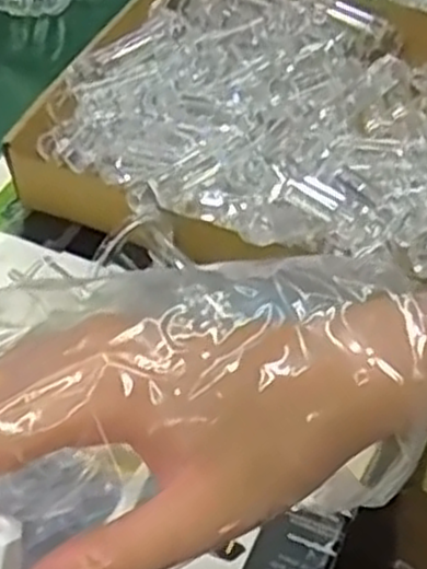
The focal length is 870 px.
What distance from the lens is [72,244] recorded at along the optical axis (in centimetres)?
60.3

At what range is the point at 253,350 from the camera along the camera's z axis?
0.774 feet

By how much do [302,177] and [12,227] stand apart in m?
0.220

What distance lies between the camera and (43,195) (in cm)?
61.1

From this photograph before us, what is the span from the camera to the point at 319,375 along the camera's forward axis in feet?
0.771

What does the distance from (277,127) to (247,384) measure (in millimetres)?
427

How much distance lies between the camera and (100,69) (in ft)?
2.068

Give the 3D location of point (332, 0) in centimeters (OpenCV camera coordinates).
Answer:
(9.7, -23.0, 71.1)

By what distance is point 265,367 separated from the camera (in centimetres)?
23.4

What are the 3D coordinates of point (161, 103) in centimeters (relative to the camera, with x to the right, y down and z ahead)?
(-3.4, -12.0, 58.2)

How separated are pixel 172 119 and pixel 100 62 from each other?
0.087m

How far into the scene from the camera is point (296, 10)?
703 mm

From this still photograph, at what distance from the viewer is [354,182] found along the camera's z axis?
0.541 meters

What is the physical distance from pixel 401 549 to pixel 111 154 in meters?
0.348

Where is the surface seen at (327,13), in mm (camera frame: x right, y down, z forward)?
(93, -218, 706)

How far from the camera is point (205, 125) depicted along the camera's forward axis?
58.7 cm

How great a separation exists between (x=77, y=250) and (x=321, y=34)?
26.8 centimetres

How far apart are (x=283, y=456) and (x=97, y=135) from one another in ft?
1.275
